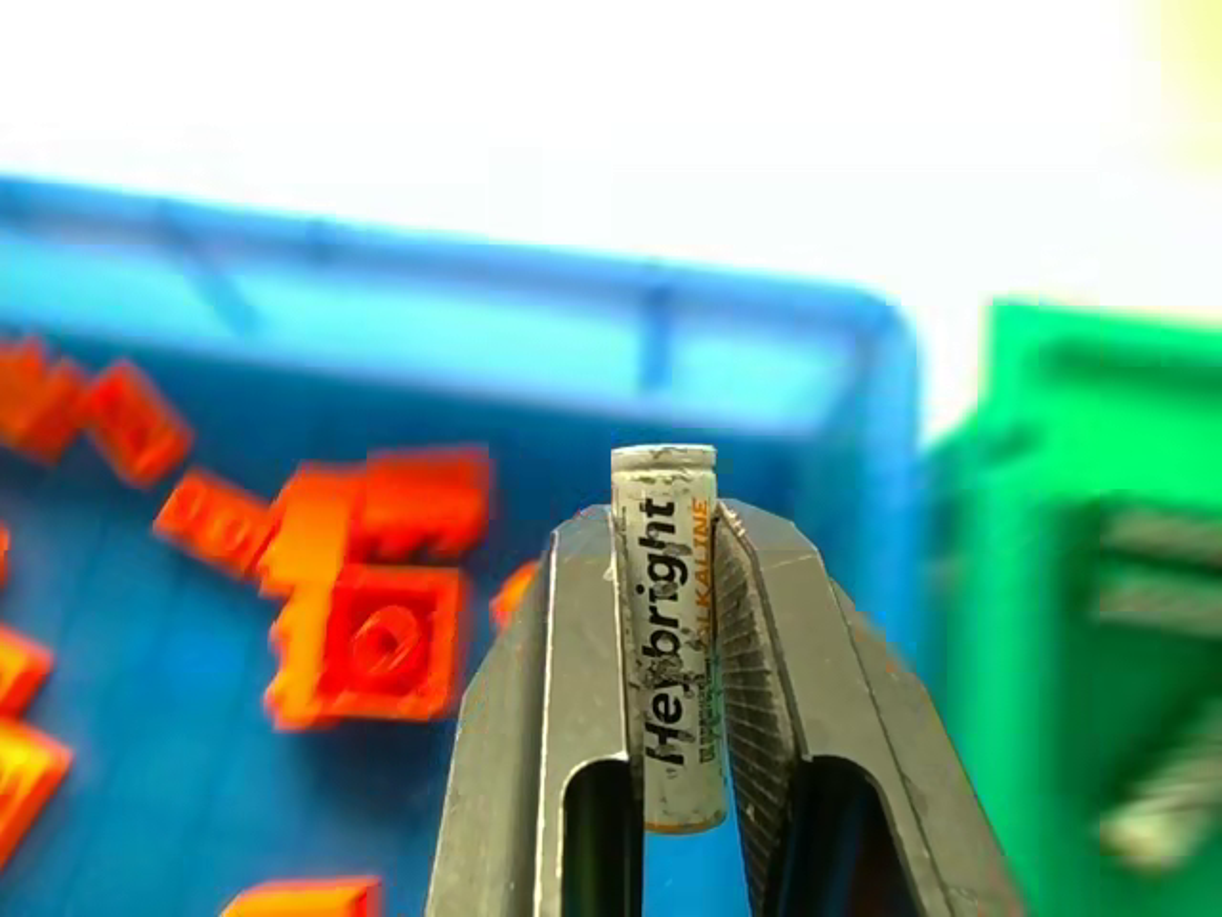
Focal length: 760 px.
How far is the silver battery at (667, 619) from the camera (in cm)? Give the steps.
Physical size ~ 4.8 cm
Edges: (662, 445), (675, 831)
Apparent size = sqrt((675 - 662)**2 + (831 - 445)**2) = 386 px
Distance = focal length * physical size / apparent size = 760 * 4.8 / 386 = 9.5 cm
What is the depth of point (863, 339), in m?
0.16
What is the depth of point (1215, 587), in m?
0.17
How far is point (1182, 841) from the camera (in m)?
0.17
